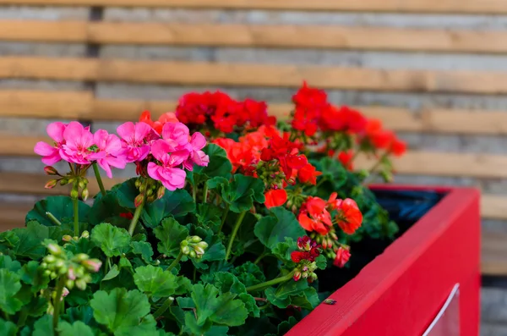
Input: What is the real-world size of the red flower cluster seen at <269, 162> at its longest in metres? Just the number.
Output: 0.125
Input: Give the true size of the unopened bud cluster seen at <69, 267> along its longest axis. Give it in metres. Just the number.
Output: 0.048
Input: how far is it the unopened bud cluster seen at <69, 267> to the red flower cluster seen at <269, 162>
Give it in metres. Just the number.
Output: 0.401
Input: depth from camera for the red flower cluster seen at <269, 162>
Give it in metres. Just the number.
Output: 1.238
